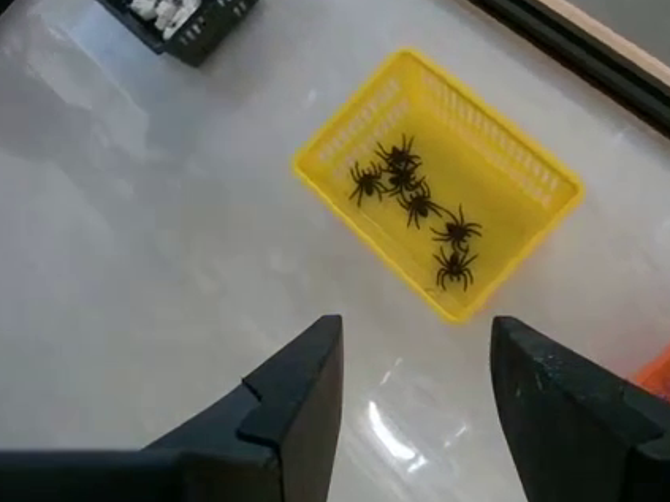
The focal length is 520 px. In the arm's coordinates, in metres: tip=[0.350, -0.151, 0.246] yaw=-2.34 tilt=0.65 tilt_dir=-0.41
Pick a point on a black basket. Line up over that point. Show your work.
Black basket: pixel (187, 45)
Going straight down, the gripper lands at: (490, 373)
Offset right in the picture ≈ -0.224 m
Offset up in the picture ≈ 0.256 m
Picture right, in the arm's axes = (cos(yaw), sin(yaw)) = (cos(-2.34), sin(-2.34)) = (-0.696, -0.718)
Picture up, in the arm's axes = (-sin(yaw), cos(yaw)) = (0.718, -0.696)
Move = offset right · picture right + offset up · picture up = -0.224 · (-0.696, -0.718) + 0.256 · (0.718, -0.696) = (0.340, -0.017) m
New position = tip + move = (0.350, -0.151) + (0.340, -0.017) = (0.690, -0.168) m
Length of the move = √(0.340² + (-0.017)²) = 0.340 m
Already lined up (within 0.02 m)? 0.340 ≥ 0.02, so no
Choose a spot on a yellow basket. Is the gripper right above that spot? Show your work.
Yellow basket: pixel (494, 176)
Going straight down, the gripper lands at: (490, 373)
Offset right in the picture ≈ 0.010 m
Offset up in the picture ≈ 0.132 m
Picture right, in the arm's axes = (cos(yaw), sin(yaw)) = (cos(-2.34), sin(-2.34)) = (-0.696, -0.718)
Picture up, in the arm's axes = (-sin(yaw), cos(yaw)) = (0.718, -0.696)
Move = offset right · picture right + offset up · picture up = 0.010 · (-0.696, -0.718) + 0.132 · (0.718, -0.696) = (0.088, -0.099) m
New position = tip + move = (0.350, -0.151) + (0.088, -0.099) = (0.438, -0.250) m
Length of the move = √(0.088² + (-0.099)²) = 0.132 m
Lined up (within 0.02 m)? 0.132 ≥ 0.02, so no
